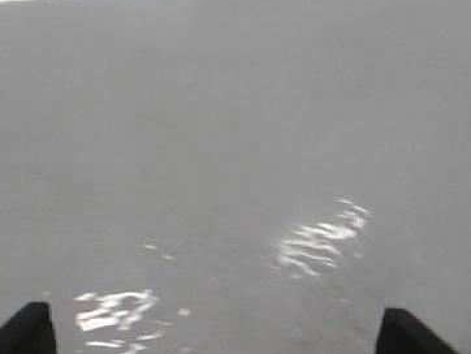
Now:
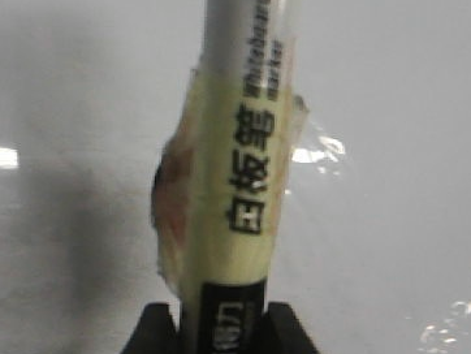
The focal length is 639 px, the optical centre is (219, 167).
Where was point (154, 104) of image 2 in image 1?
[218, 214]
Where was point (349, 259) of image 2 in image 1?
[381, 274]
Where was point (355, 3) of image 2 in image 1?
[324, 107]
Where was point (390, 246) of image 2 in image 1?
[409, 257]
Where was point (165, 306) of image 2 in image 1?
on the gripper
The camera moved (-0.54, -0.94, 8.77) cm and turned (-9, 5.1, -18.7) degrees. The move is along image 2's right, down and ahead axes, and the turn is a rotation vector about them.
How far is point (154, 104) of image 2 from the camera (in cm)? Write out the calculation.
In image 1: (218, 214)
Lens distortion: small
With the camera's turn undone = (218, 214) rotated by (9, -5.1, 18.7) degrees = (163, 103)
Disparity in x = 163 - 154 = 9 px, too small to triangulate
Depth ~ 15.8 cm
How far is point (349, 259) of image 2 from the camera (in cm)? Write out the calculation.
In image 1: (381, 274)
Lens distortion: small
With the camera's turn undone = (381, 274) rotated by (9, -5.1, 18.7) degrees = (295, 209)
Disparity in x = 295 - 349 = -54 px
Pixels from centre = 295 - 219 = 76 px
Depth = (focal length * move right - pixels from centre * move ahead) / disparity = (639 * (-0.54) - 76 * 8.77) / (-54) = (-345.06 - 666.52) / (-54) = -1011.58 / (-54) = 18.7 cm
